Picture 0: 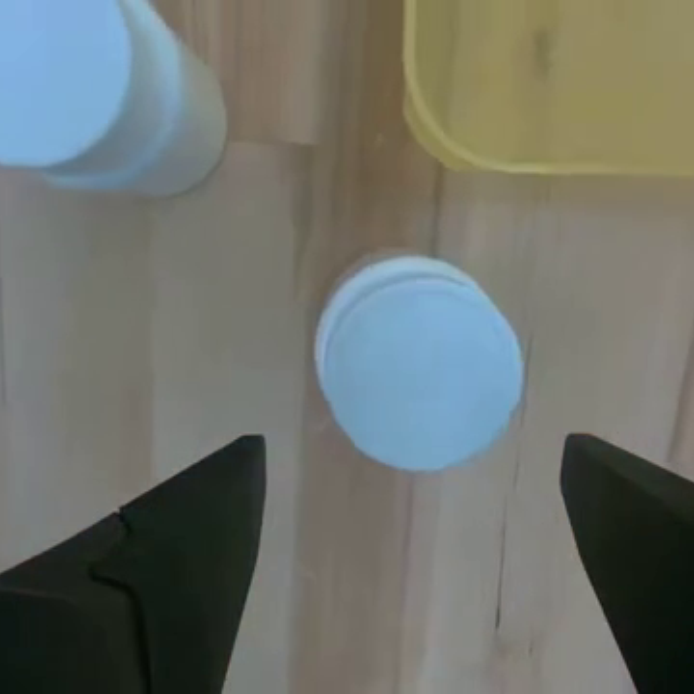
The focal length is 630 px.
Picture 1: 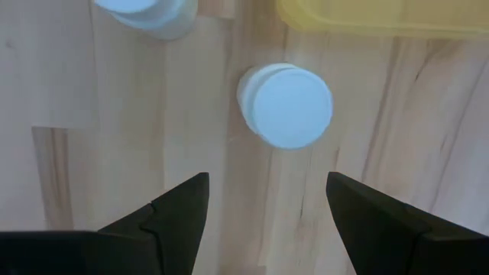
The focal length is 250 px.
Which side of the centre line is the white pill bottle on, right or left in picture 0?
left
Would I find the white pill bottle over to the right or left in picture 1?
left
